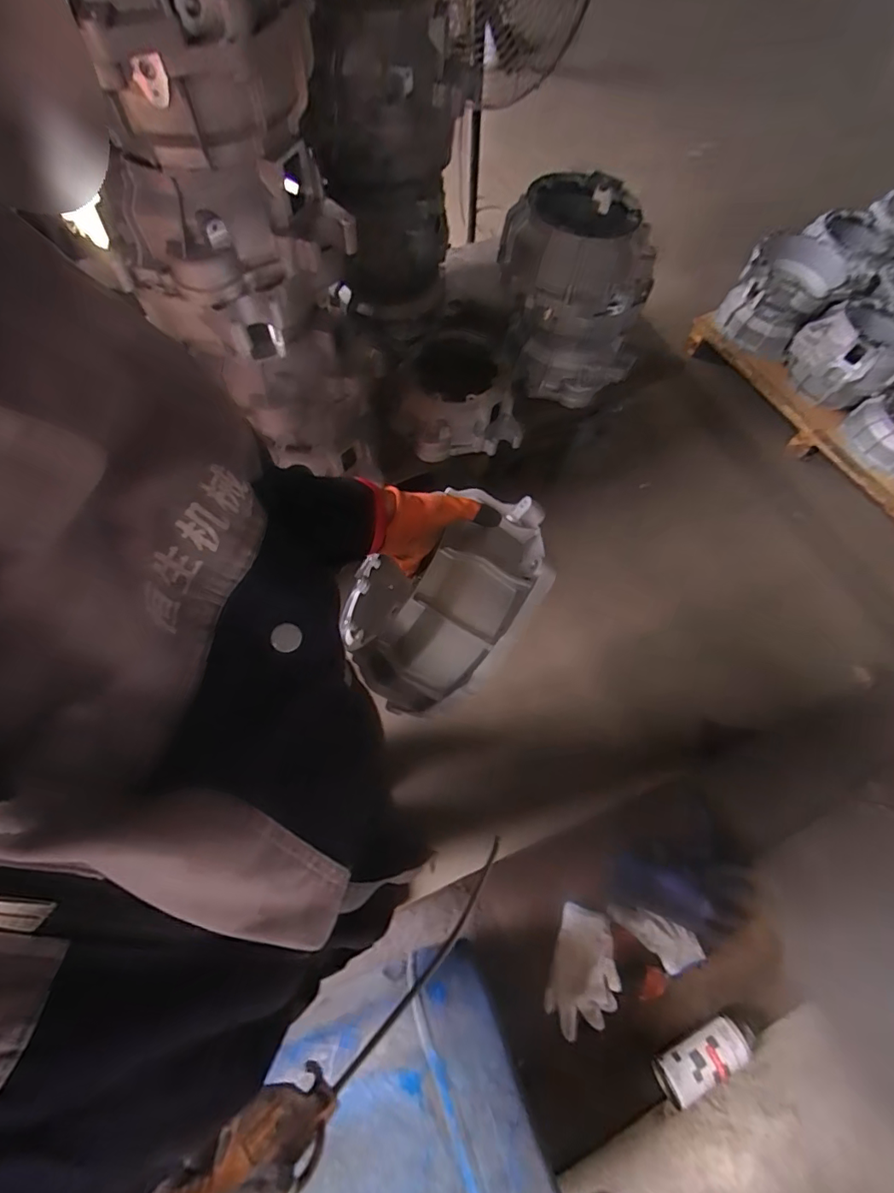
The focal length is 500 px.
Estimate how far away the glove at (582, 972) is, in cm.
76.8
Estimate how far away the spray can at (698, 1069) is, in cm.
73.1
